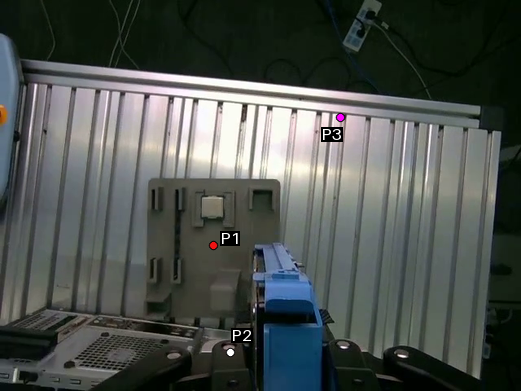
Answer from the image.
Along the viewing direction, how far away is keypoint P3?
52.0 cm
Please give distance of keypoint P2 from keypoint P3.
47.2 cm
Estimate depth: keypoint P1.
50.4 cm
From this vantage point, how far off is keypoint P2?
11.0 cm
